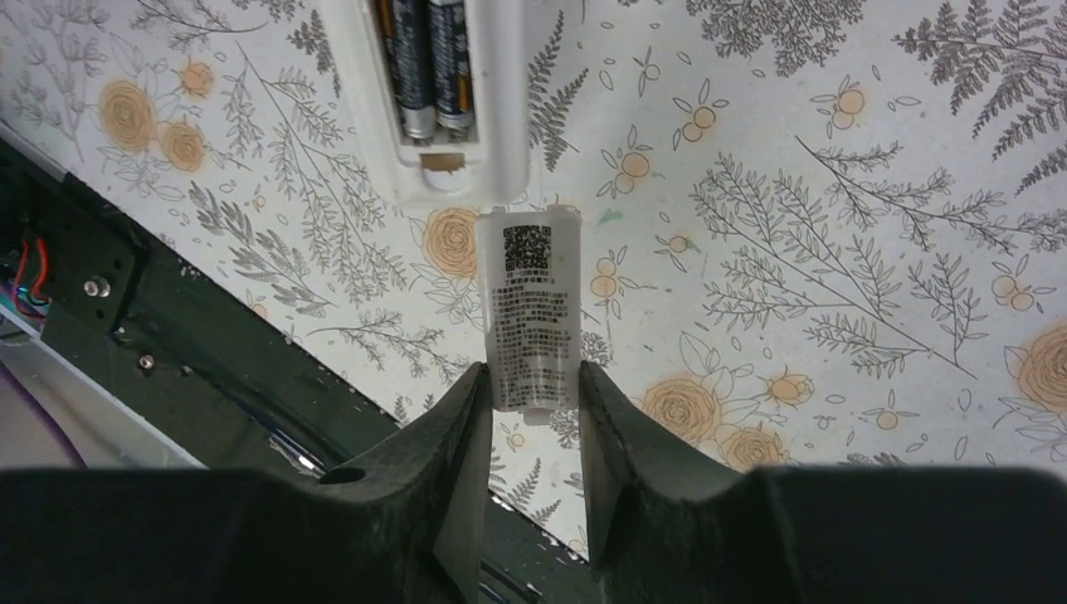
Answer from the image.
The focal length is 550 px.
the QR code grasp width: 0.011 metres
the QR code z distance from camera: 0.126 metres
